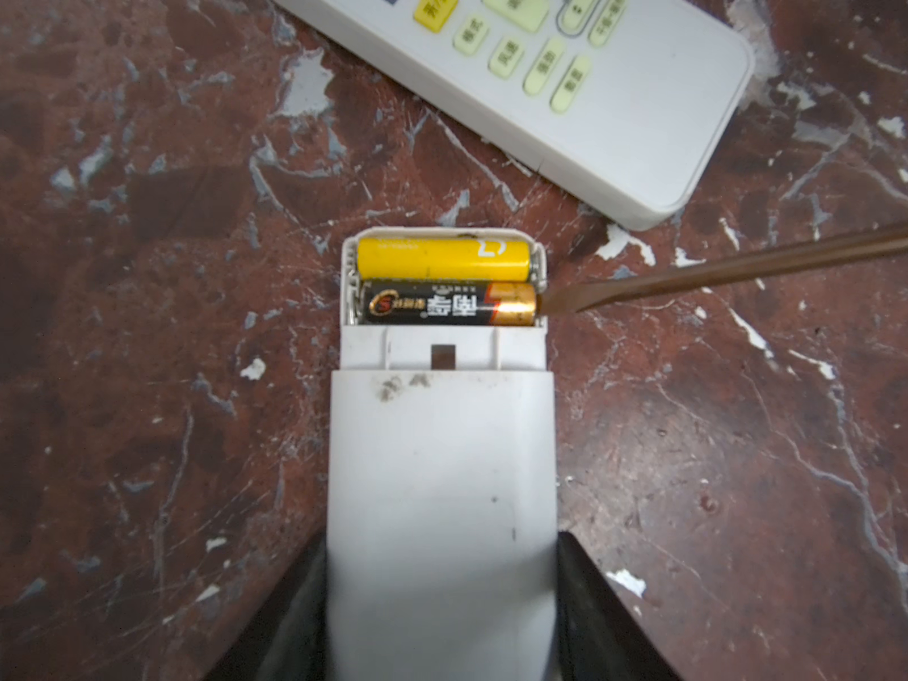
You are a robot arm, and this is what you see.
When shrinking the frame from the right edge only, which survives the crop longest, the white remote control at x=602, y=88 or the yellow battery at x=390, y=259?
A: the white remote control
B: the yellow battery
B

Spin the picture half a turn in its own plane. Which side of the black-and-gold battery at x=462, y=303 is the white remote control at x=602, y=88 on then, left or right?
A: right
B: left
B

